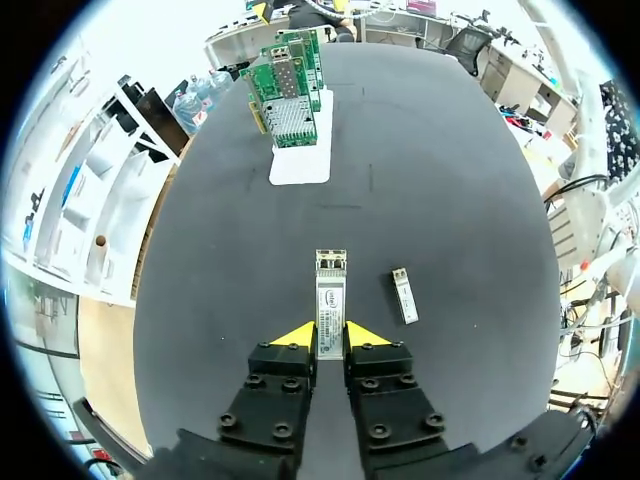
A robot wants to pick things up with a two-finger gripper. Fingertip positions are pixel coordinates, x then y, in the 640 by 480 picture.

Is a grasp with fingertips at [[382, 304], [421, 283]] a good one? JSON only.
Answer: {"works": true}

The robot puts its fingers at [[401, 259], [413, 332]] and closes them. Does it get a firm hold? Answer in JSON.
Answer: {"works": true}

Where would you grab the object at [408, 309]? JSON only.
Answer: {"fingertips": [[387, 301], [419, 291]]}

